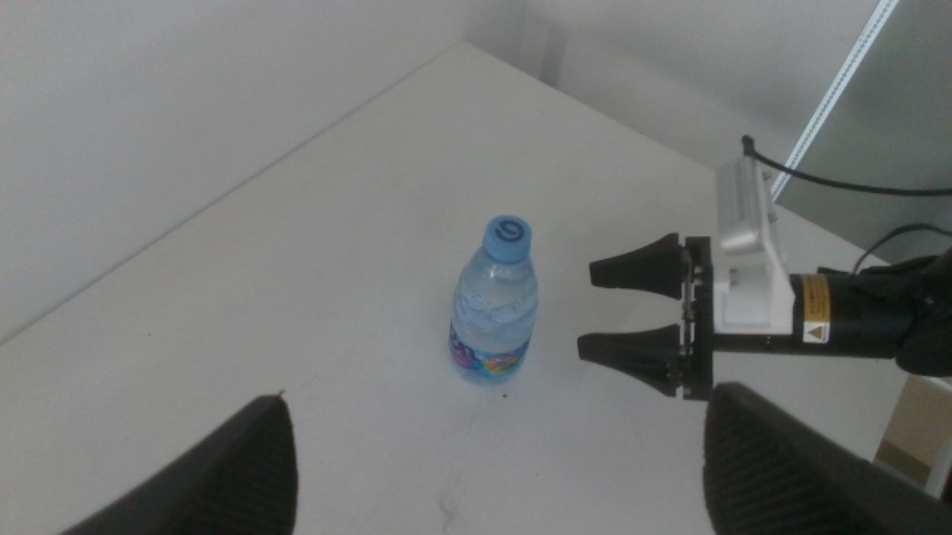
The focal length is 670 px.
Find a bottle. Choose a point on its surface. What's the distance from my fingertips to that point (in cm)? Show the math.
Where the fingertips would meet: pixel (498, 443), depth: about 11.9 cm
Bottle: pixel (496, 303), depth: about 47.8 cm
Forward = object depth - fingertip depth = 47.8 - 11.9 = 35.9 cm
Right of the fingertips: about 1.0 cm
Down from the fingertips: about -0.6 cm
Distance = sqrt(forward^2 + right^2 + down^2) = sqrt(35.9^2 + 1.0^2 + (-0.6)^2) = 35.9 cm
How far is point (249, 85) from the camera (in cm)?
61.7
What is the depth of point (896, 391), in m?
0.583
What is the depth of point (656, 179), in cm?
70.8
